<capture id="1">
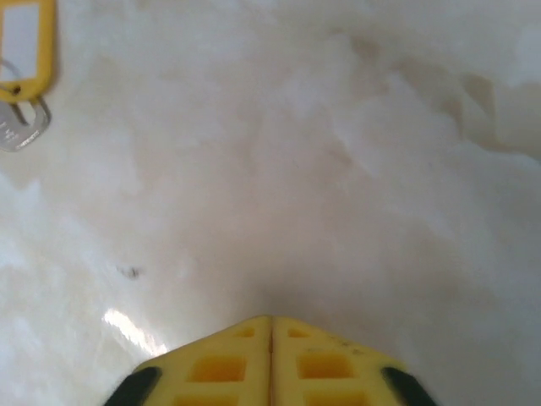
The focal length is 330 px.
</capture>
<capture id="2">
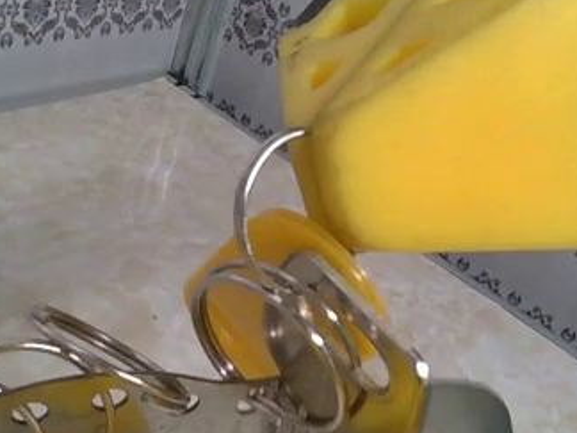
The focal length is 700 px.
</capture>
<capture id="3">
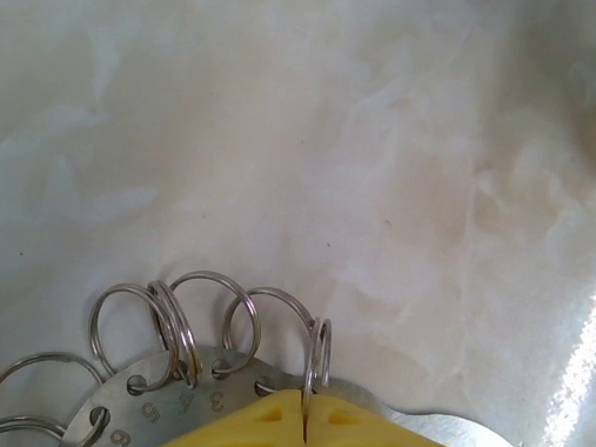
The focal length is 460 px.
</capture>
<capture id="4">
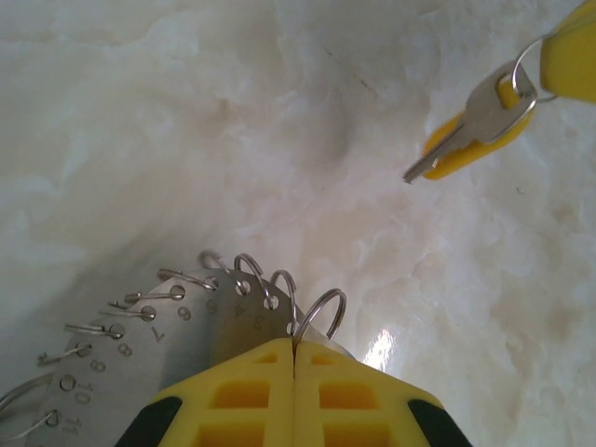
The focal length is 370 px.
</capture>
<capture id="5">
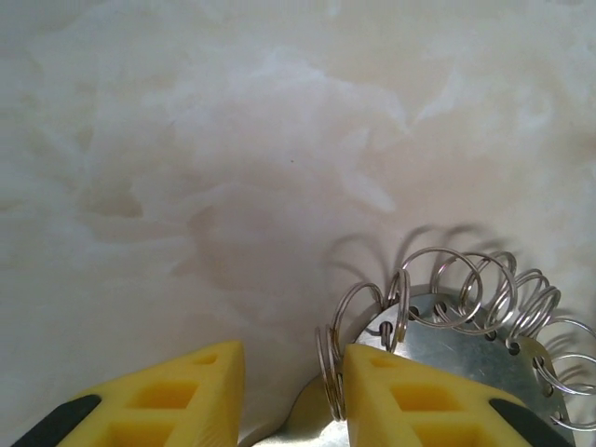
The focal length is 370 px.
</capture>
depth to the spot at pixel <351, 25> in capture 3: 12cm
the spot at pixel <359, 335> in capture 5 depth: 10cm
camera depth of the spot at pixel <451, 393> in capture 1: 9cm
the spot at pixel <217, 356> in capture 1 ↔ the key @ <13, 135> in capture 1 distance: 10cm
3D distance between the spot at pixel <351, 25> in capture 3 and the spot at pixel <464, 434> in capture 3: 10cm
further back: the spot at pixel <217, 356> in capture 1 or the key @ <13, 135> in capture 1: the key @ <13, 135> in capture 1
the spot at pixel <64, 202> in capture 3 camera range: 11cm
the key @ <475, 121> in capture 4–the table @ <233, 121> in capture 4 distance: 10cm
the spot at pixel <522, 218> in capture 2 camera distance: 8cm
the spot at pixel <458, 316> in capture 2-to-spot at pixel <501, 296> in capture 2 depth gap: 12cm
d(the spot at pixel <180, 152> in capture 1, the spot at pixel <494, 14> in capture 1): 11cm
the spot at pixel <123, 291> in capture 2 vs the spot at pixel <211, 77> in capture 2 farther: the spot at pixel <211, 77> in capture 2
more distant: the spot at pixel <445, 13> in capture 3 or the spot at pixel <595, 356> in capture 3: the spot at pixel <445, 13> in capture 3
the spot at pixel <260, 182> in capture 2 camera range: 65cm
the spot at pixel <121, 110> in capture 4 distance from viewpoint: 14cm
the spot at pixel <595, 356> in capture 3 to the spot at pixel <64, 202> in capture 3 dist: 13cm
